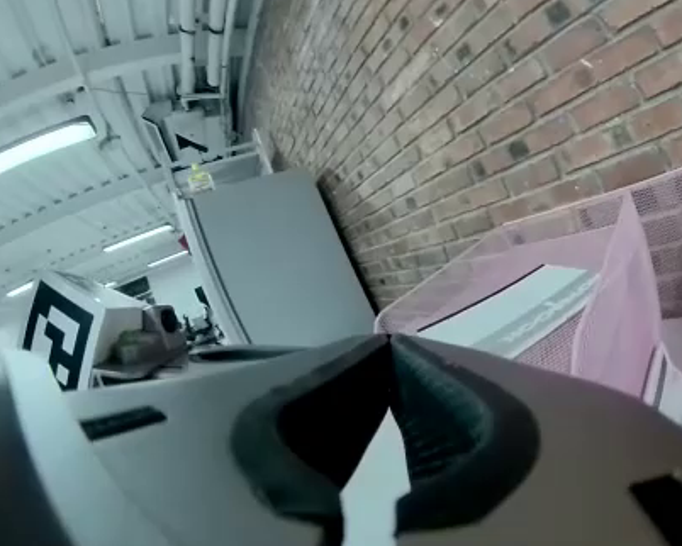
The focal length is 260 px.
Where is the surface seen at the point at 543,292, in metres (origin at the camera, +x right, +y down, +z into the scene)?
(0.210, 0.031, 0.222)

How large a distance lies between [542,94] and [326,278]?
0.897 metres

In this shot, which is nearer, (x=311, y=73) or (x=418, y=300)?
(x=418, y=300)

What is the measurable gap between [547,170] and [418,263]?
498 mm

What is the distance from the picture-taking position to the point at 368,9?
45.8 centimetres

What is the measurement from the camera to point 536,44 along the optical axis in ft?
0.762

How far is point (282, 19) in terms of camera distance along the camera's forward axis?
2.664 feet

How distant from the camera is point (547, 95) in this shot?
27.0 cm

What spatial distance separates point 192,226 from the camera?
84.9 cm

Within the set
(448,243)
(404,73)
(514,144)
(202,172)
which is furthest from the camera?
(202,172)

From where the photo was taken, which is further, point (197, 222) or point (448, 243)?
point (197, 222)

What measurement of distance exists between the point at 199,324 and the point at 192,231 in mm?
6807

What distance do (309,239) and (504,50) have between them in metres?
0.870

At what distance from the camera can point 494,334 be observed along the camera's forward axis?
0.214 metres

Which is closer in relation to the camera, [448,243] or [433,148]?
[433,148]

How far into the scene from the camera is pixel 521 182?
15.53 inches

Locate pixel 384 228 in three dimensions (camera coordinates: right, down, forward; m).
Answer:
(0.148, -0.154, 0.871)

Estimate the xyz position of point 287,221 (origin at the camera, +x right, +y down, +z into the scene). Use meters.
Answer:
(-0.207, -0.192, 0.973)

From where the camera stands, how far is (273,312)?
93.7 centimetres

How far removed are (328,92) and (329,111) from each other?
69 mm

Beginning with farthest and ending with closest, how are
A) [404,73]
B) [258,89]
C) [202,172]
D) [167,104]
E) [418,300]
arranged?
[167,104] > [258,89] > [202,172] > [404,73] > [418,300]

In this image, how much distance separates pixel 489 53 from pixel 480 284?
42.8 cm

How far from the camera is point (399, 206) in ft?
2.450
